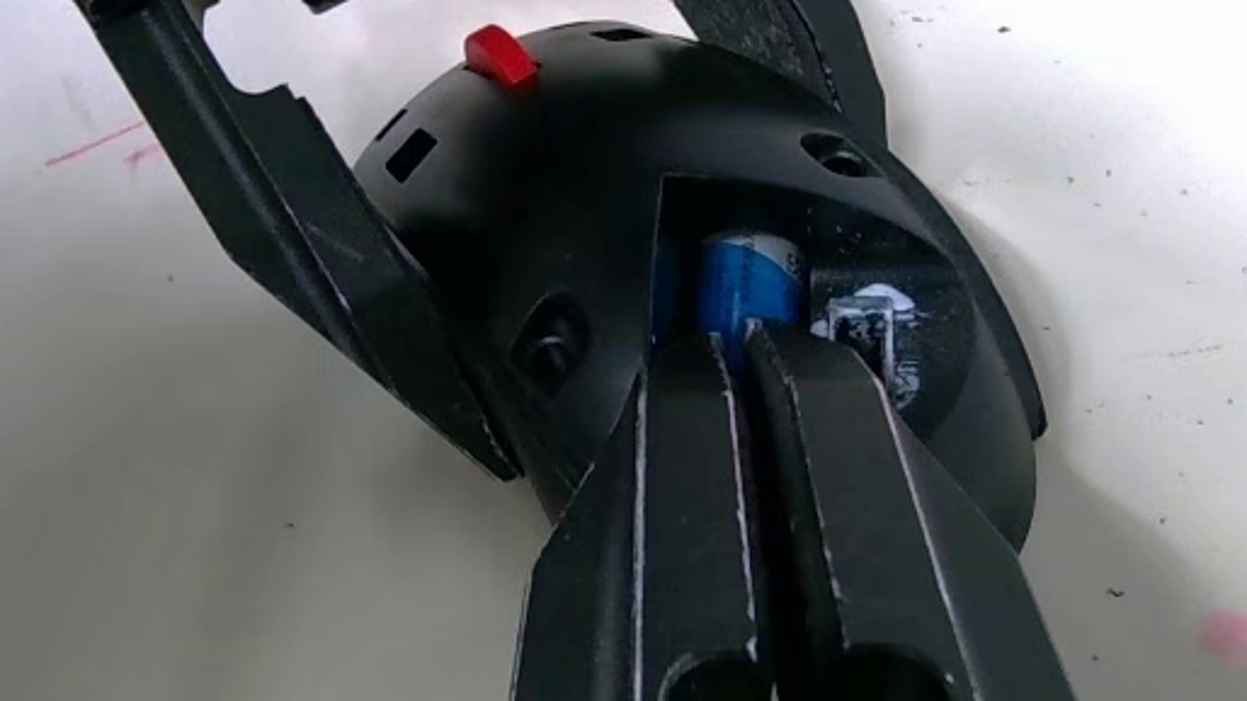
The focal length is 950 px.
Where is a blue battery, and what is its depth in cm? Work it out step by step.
Pixel: (753, 270)
Opposite edges: (700, 296), (799, 305)
Size in pixels = sqrt((799 - 700)^2 + (305 - 296)^2) = 99 px
Real size ≈ 1.1 cm
Distance from the camera = focal length * real size / size in pixels = 950 * 1.1 / 99 = 10.6 cm
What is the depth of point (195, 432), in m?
0.127
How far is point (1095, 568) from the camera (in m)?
0.096
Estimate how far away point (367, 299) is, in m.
0.104
